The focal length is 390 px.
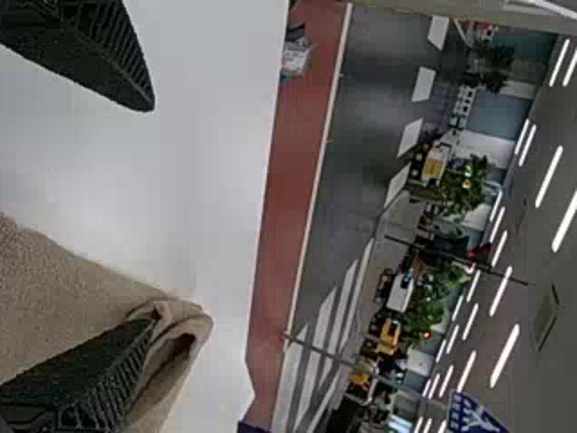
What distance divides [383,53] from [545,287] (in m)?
3.997

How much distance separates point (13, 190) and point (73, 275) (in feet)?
0.225

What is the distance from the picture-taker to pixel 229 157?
454 millimetres

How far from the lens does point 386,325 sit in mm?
8236

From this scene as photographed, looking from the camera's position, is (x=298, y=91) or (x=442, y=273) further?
(x=442, y=273)

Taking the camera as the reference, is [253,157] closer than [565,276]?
Yes

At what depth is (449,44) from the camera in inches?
298.41

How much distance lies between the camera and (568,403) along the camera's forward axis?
11.795 feet

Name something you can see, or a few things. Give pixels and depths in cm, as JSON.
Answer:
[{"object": "towel", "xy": [56, 298], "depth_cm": 28.0}]

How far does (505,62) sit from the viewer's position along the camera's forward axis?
1009.4 centimetres

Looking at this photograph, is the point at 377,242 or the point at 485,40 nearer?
the point at 377,242

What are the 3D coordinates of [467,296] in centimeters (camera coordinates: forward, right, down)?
(970.0, 459.2, 205.3)

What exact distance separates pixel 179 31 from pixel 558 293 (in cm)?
570.9

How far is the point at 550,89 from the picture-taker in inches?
373.91

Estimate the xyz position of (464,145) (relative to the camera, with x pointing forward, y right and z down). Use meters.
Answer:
(10.189, 4.730, -1.918)

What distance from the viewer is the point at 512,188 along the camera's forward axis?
9.701 meters

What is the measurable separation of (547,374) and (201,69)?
5.302m

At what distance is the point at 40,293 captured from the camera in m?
0.268
